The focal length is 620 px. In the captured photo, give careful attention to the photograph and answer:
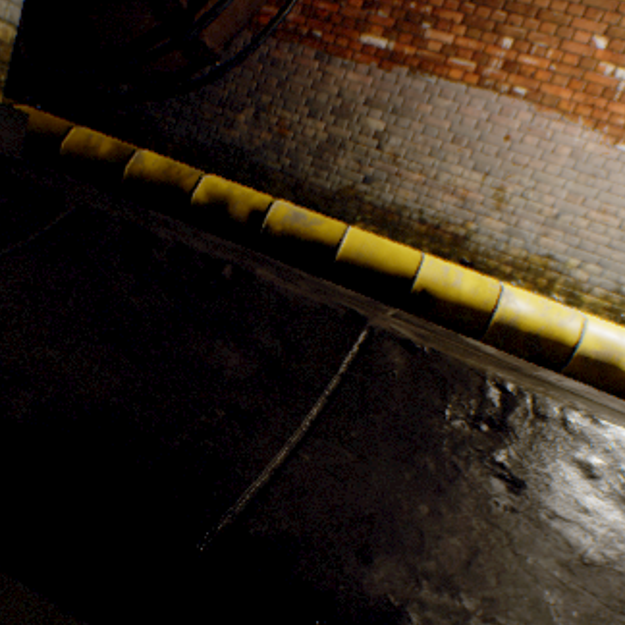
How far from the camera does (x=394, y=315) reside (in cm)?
276

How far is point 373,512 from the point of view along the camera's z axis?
150 centimetres

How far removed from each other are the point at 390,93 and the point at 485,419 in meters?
5.91

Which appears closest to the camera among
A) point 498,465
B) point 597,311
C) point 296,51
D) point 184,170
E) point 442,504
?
point 442,504

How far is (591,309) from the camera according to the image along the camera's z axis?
277 inches

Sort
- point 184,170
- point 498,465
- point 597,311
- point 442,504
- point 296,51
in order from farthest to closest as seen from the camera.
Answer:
point 296,51 > point 597,311 > point 184,170 > point 498,465 > point 442,504

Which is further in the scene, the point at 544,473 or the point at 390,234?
the point at 390,234

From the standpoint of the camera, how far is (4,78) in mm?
3195

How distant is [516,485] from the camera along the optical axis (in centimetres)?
181

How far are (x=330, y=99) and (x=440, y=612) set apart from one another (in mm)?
6866

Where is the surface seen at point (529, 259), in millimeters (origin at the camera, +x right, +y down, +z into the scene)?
(2152, -471, 7127)

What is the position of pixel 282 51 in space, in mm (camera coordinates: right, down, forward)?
(-422, -2857, 7534)

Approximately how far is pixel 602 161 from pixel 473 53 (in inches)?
65.1

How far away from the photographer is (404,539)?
145 cm

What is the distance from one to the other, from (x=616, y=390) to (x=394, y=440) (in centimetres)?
261

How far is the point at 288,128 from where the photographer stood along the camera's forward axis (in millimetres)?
7584

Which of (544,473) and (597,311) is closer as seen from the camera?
(544,473)

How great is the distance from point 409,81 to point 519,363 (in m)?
5.19

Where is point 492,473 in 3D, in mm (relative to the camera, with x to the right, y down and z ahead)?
(495, 467, 1826)

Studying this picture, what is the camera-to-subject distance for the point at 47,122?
13.5 feet

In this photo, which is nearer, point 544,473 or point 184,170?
point 544,473

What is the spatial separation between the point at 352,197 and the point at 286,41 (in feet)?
6.14

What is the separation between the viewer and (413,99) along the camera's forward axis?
7269 millimetres
